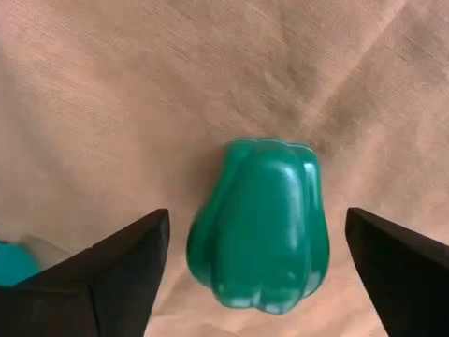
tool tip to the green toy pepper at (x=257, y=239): 2.5 cm
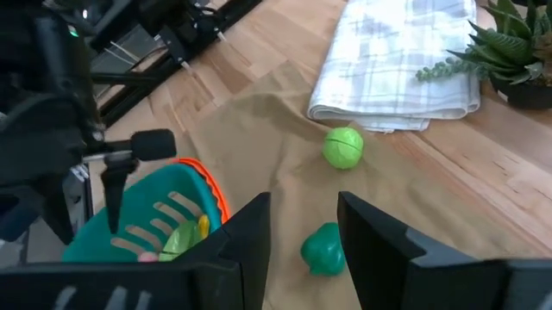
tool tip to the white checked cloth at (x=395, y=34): 39.3 cm
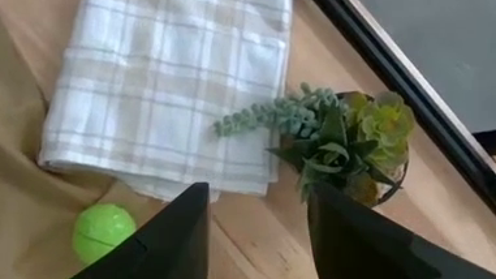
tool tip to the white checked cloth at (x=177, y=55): 29.3 cm
